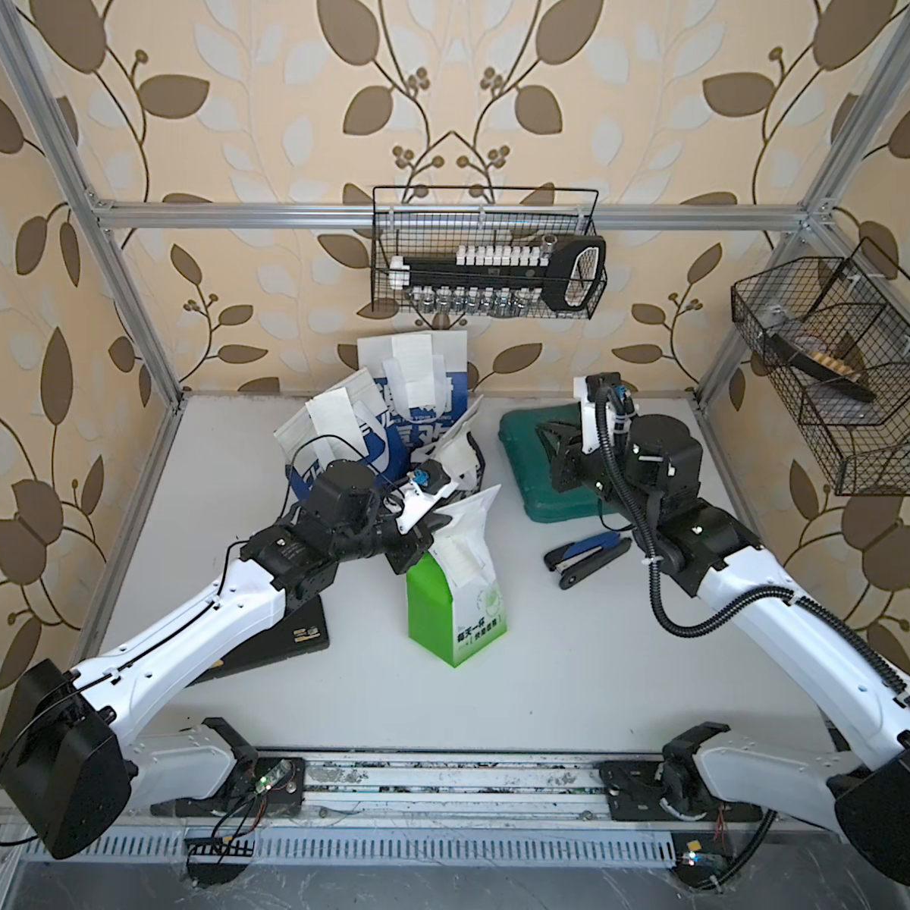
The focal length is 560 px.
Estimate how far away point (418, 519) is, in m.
0.659
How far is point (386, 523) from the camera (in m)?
0.661
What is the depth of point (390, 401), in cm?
101.5
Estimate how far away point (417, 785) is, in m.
0.765
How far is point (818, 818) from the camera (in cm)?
50.4
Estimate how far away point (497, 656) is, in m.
0.882
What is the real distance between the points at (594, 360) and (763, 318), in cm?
35.7
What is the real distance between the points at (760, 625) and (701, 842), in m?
0.423
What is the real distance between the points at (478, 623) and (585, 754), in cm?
23.1
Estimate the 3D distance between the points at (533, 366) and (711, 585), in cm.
75.2
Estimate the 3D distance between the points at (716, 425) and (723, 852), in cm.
81.4
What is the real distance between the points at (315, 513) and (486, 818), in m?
0.492
